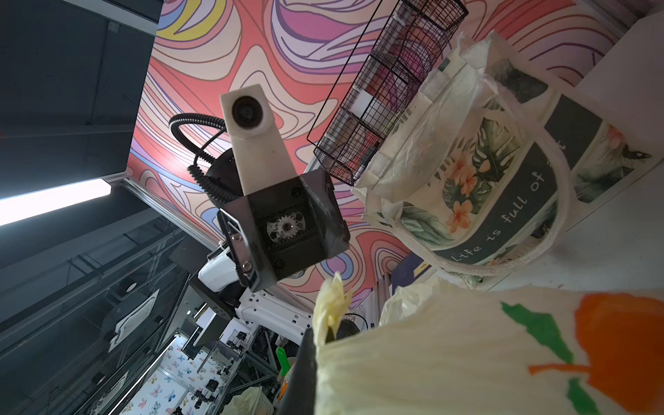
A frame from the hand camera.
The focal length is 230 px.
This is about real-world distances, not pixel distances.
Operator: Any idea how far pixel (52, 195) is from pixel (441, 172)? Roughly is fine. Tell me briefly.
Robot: About 92 centimetres, straight-line.
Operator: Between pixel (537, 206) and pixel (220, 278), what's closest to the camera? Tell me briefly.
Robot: Pixel (537, 206) is closer to the camera.
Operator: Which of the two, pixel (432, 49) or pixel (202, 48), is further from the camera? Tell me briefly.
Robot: Pixel (202, 48) is farther.
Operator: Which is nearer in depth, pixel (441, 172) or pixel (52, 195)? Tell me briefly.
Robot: Pixel (441, 172) is closer to the camera.
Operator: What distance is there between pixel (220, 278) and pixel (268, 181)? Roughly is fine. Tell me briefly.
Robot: Estimated: 28 centimetres.
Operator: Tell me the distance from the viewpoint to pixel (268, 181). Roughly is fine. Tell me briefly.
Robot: Around 19 centimetres.
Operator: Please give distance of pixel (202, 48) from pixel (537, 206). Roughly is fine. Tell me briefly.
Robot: Around 81 centimetres, point to point.
